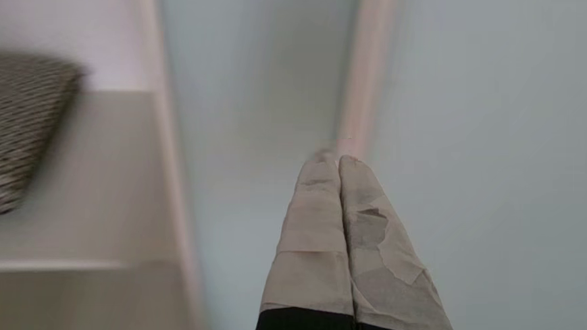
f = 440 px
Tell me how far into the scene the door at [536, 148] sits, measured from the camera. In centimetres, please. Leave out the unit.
44.1

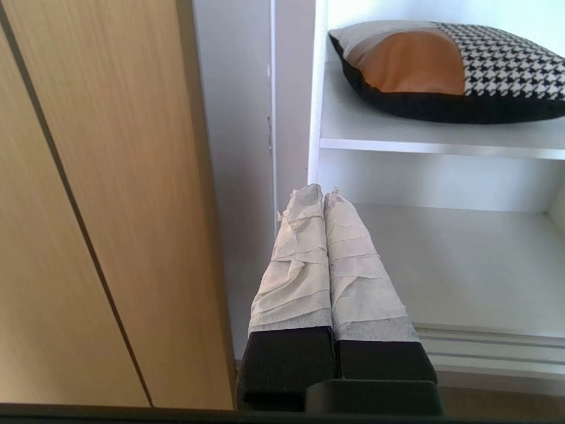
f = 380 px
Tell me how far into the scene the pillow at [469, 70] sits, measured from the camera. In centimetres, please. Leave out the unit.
63.5

